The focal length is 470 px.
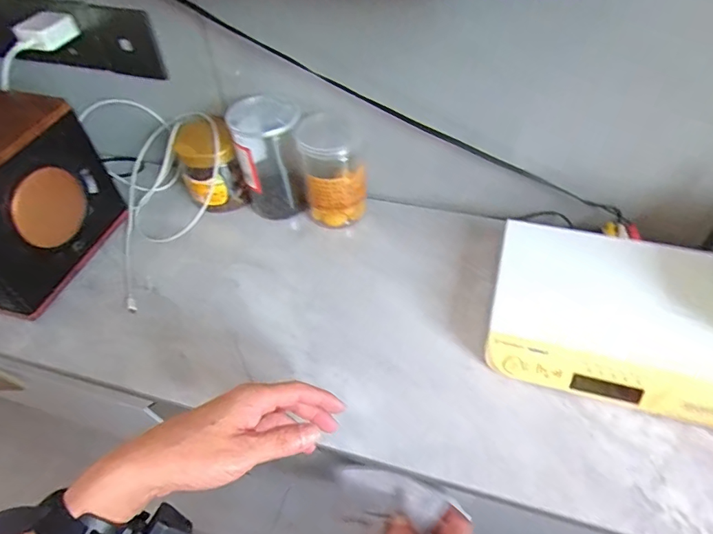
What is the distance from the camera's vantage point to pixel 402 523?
454 mm

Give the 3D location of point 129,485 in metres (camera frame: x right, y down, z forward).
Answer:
(-0.151, 0.145, 0.312)

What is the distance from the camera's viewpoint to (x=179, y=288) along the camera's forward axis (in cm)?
59.3

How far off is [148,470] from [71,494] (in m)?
0.050

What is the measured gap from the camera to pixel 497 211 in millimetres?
681

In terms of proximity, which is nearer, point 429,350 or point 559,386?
point 559,386

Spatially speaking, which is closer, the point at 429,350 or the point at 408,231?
the point at 429,350

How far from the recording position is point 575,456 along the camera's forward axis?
0.431 metres

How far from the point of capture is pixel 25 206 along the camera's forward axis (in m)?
0.509

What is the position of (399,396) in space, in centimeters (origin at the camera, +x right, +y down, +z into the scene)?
(4.4, 13.4, 48.6)

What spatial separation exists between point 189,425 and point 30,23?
61.2cm

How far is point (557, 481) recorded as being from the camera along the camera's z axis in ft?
1.381

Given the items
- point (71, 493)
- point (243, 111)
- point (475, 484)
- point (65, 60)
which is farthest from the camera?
point (65, 60)

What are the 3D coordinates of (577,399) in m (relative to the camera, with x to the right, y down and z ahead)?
(0.222, 0.133, 0.473)

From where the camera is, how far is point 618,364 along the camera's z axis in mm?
438

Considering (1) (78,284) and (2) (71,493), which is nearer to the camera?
(2) (71,493)

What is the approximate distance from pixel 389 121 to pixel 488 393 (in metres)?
0.342

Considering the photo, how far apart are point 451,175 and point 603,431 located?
14.43 inches

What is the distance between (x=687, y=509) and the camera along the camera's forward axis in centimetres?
39.8

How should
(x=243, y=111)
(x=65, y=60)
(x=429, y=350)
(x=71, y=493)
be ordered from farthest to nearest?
(x=65, y=60) > (x=243, y=111) > (x=429, y=350) > (x=71, y=493)

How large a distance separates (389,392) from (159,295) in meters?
0.306

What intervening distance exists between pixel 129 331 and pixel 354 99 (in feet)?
1.251

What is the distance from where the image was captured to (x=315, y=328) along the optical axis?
21.36 inches
